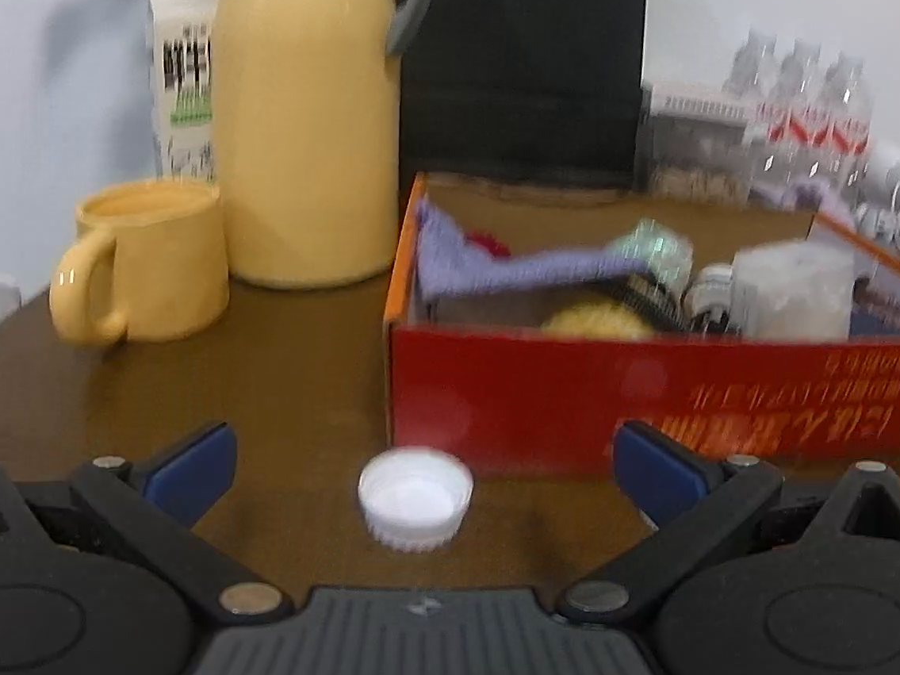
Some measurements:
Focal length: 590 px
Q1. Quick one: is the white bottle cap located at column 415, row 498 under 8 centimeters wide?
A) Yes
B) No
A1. A)

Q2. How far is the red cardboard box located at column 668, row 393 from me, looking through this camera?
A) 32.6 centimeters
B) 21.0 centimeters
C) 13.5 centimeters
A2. B)

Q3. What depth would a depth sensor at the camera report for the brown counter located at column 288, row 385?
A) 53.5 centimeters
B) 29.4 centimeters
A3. B)

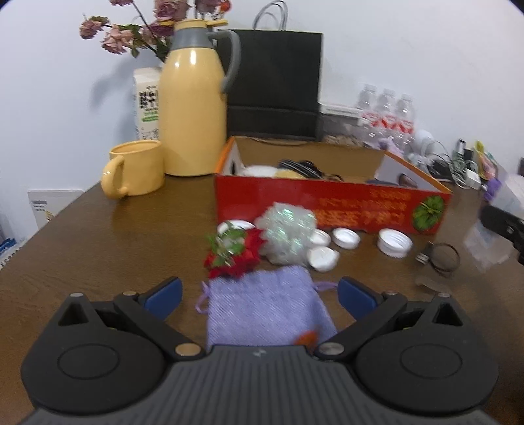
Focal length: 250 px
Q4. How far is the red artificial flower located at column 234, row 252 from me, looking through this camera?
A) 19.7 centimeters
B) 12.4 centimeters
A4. A)

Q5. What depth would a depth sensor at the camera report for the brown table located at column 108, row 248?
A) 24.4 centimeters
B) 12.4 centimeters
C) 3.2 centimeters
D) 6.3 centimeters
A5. A)

